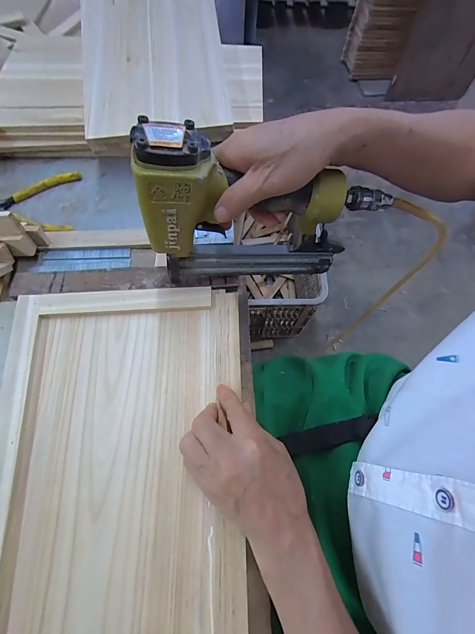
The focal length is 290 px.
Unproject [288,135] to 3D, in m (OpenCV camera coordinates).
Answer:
(0.040, -0.141, 0.227)

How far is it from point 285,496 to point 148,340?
0.212m

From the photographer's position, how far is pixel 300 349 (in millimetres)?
1061

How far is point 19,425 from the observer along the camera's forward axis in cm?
29.6

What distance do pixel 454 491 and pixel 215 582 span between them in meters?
0.208

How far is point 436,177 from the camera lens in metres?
0.283

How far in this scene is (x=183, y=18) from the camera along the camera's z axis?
0.487 meters

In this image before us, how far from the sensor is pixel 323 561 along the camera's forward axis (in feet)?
0.727

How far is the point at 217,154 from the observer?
25.0 cm

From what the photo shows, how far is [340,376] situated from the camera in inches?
14.75

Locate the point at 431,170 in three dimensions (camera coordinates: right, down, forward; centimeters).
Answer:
(18.4, -13.9, 27.6)

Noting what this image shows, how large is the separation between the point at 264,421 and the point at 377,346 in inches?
33.46

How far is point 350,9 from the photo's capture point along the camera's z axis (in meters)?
1.877

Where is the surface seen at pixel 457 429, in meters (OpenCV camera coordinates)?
(0.153, 0.078, 0.202)

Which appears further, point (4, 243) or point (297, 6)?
point (297, 6)

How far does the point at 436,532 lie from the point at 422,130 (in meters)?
0.305

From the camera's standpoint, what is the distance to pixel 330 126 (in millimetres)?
230

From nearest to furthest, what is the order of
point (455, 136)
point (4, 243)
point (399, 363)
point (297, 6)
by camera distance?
point (455, 136)
point (4, 243)
point (399, 363)
point (297, 6)

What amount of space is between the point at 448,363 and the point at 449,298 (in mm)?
1119

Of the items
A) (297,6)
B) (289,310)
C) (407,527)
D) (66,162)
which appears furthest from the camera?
(297,6)

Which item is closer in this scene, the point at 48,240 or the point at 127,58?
the point at 48,240

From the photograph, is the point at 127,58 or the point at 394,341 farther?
the point at 394,341

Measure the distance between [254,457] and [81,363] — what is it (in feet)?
0.735
